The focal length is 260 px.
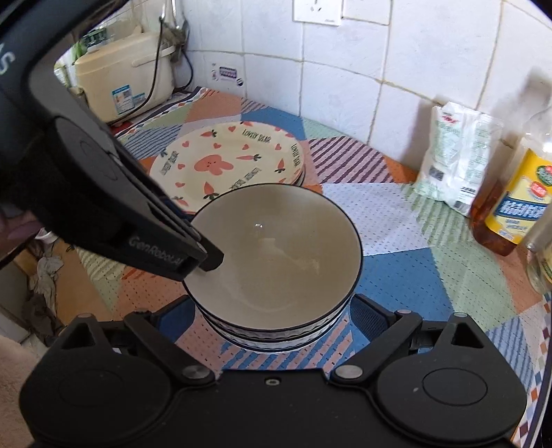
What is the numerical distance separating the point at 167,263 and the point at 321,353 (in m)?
0.171

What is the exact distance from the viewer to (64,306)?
39.42 inches

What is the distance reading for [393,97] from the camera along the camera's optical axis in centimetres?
33.8

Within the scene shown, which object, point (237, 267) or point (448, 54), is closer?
point (237, 267)

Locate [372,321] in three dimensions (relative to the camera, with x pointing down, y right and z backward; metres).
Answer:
(0.043, 0.044, -0.105)

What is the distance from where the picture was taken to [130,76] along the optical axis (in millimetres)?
465

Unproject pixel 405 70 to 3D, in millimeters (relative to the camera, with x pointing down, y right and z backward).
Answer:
(-227, 188, -296)

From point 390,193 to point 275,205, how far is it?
245mm

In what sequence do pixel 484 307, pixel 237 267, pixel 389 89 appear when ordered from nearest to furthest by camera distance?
pixel 237 267 → pixel 484 307 → pixel 389 89

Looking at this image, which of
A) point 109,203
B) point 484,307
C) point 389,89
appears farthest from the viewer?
point 389,89

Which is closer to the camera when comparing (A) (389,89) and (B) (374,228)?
(B) (374,228)

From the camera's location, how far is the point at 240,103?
0.527m

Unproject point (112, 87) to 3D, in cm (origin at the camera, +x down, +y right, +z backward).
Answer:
(-32.3, -37.4, -44.9)

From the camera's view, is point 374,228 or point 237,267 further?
point 374,228

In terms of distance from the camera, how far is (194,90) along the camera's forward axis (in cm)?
60.1

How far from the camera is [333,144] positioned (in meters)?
0.419

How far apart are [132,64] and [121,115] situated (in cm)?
13.0

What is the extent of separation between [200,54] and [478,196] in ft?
2.231

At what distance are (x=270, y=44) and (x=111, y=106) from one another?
0.388 meters

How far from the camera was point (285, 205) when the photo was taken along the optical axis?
0.166m

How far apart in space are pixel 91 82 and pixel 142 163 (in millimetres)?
295

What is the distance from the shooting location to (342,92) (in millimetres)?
394

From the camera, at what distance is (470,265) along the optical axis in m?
0.262
